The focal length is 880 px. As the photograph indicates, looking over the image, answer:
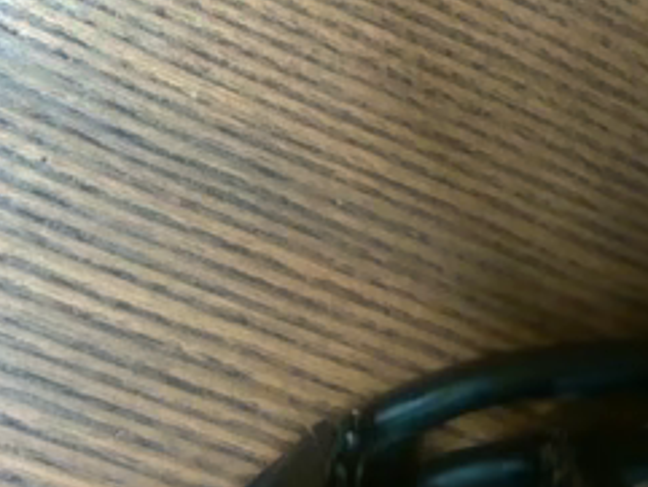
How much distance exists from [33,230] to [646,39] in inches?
2.81

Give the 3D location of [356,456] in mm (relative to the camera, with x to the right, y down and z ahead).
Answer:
(4, 24, 102)

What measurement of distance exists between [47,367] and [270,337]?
0.03 metres

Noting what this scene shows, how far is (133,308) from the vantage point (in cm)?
10.3

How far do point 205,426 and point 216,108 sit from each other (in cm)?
3.7

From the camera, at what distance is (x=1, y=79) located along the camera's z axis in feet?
0.32

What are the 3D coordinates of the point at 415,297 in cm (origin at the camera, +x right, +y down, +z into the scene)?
(1.1, 0.6, 10.2)

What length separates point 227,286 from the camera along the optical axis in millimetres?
102

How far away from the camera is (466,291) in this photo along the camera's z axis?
102mm

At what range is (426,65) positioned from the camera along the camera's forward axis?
0.10 metres

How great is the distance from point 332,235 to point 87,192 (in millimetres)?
27

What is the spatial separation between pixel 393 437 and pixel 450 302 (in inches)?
0.67

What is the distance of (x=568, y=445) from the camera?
0.09 metres

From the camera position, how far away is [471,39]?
0.312 ft

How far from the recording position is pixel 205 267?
0.333 ft

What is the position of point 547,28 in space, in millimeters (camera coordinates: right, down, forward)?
(25, -24, 95)

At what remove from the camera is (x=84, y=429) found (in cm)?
10.6

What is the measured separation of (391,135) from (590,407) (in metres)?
0.04
